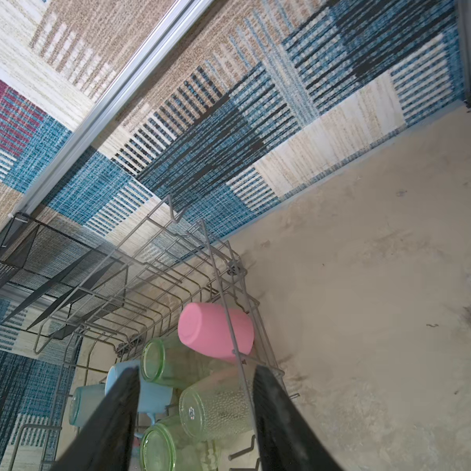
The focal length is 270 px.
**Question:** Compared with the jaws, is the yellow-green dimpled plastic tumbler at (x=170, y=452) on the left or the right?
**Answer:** I'm going with left.

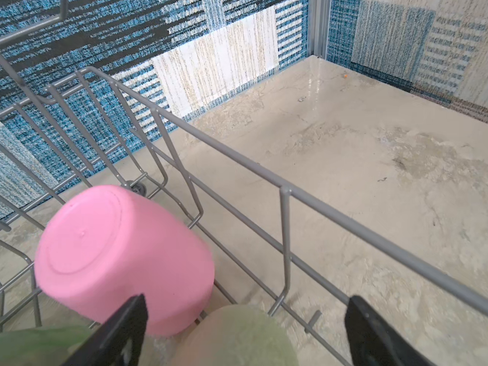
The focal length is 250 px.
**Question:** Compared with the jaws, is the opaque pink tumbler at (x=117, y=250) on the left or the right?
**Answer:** I'm going with left.

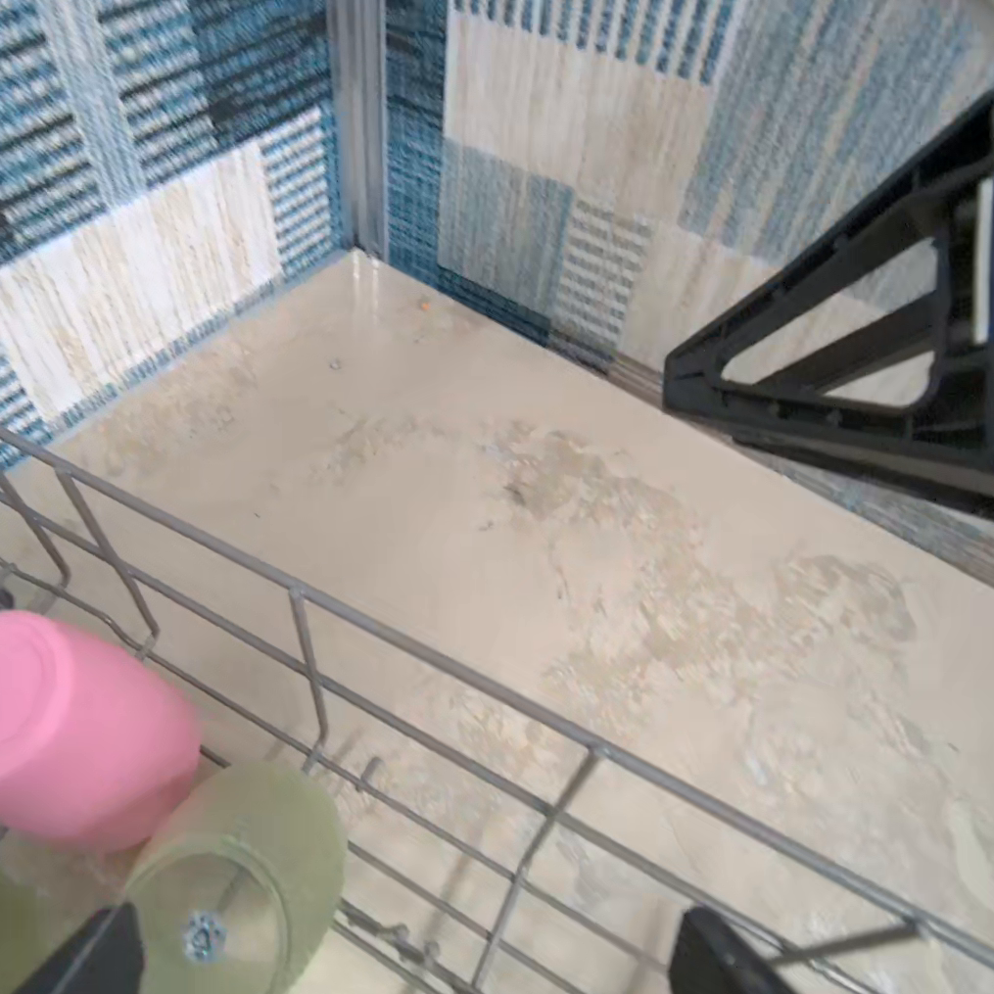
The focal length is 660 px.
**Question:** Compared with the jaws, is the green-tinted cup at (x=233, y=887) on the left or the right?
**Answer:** I'm going with left.

